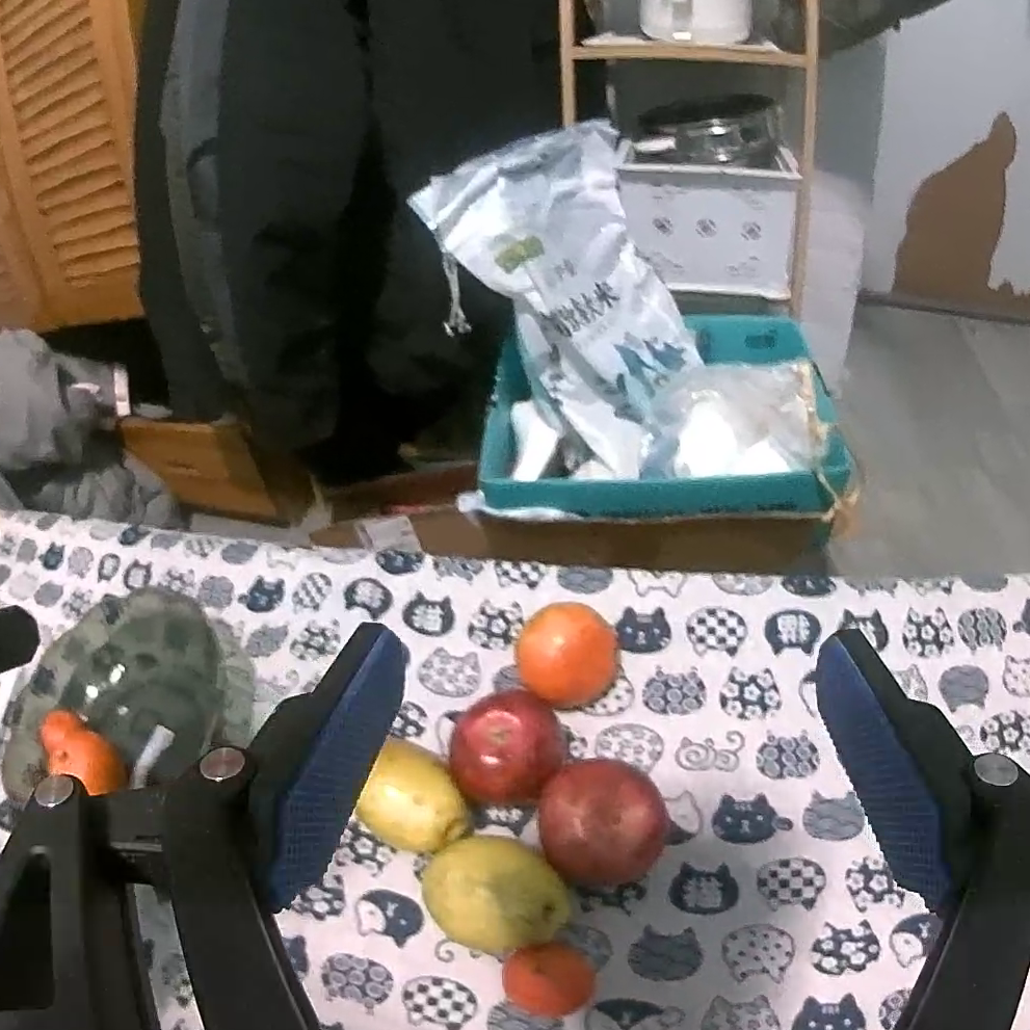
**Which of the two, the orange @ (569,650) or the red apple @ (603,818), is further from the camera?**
The orange, I'd say.

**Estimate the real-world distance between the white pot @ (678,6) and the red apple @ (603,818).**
About 0.798 m, straight-line.

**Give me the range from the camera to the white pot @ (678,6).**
Maybe 0.613 m.

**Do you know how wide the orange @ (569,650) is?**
Best guess: 0.062 m.

